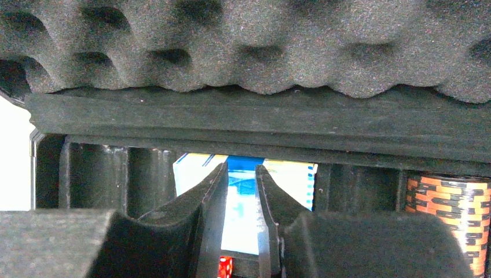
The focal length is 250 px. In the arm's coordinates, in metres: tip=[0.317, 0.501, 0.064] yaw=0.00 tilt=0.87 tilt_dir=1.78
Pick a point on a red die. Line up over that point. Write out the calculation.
Red die: pixel (226, 260)
Going straight down, the gripper lands at: (247, 165)
Gap right in the picture ≈ -0.021 m
Gap up in the picture ≈ -0.074 m
Picture right, in the arm's axes = (cos(yaw), sin(yaw)) = (cos(0.00), sin(0.00)) = (1.000, 0.000)
Picture up, in the arm's axes = (-sin(yaw), cos(yaw)) = (0.000, 1.000)
Move = gap right * picture right + gap up * picture up = -0.021 * (1.000, 0.000) + (-0.074) * (0.000, 1.000) = (-0.021, -0.074) m
Goal = tip + move = (0.317, 0.501) + (-0.021, -0.074) = (0.296, 0.427) m
Distance to move = sqrt((-0.021)^2 + (-0.074)^2) = 0.077 m
Lined up to begin with (within 0.02 m)? 0.077 >= 0.02, so no
